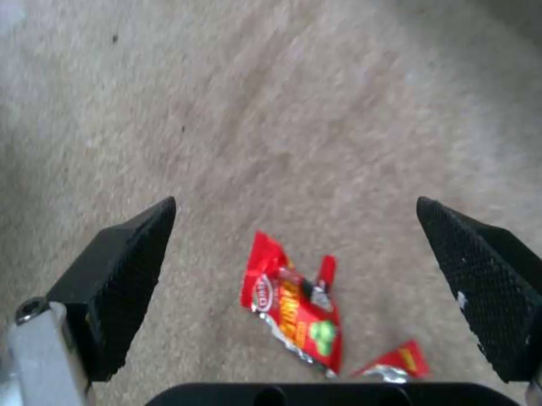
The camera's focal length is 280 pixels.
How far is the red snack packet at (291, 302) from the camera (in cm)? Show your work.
True size: about 7.1 cm
Edges: (242, 285), (338, 319)
Apparent size = sqrt((338 - 242)^2 + (319 - 285)^2) = 102 px
Distance = focal length * true size / apparent size = 280 * 7.1 / 102 = 19.5 cm
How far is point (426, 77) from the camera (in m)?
0.251
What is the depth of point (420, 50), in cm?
25.9
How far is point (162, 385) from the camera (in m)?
0.198
